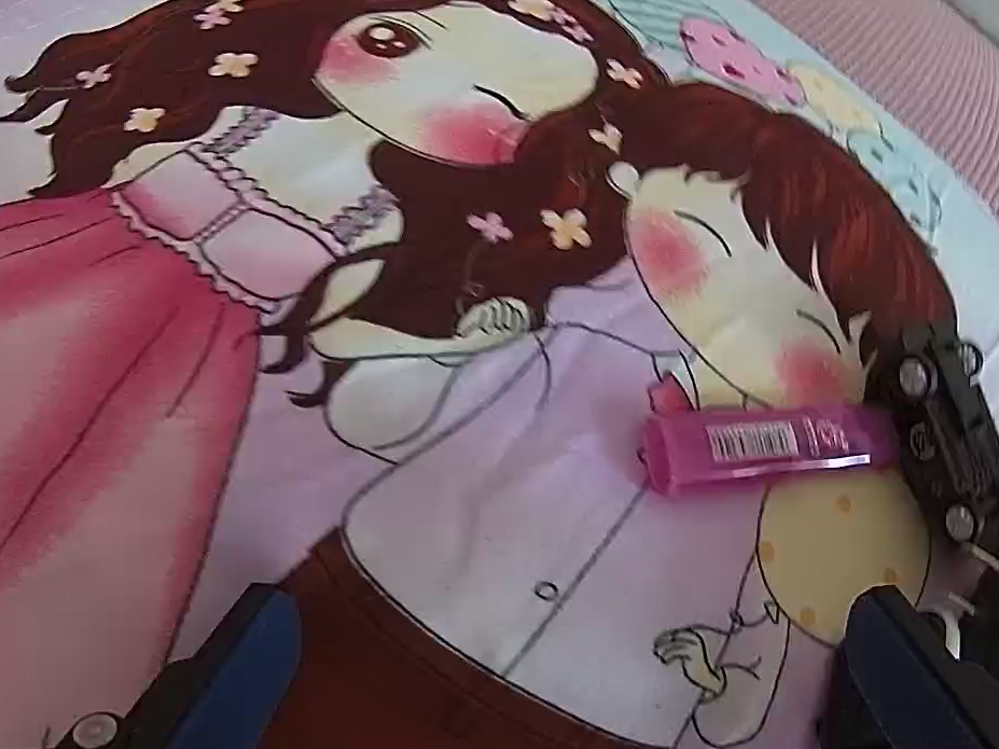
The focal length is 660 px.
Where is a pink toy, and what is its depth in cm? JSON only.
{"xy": [731, 443], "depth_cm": 15.4}
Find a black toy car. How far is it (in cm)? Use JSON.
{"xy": [958, 472], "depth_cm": 16.5}
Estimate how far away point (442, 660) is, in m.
0.116
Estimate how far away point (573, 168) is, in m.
0.181
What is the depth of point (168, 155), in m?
0.138
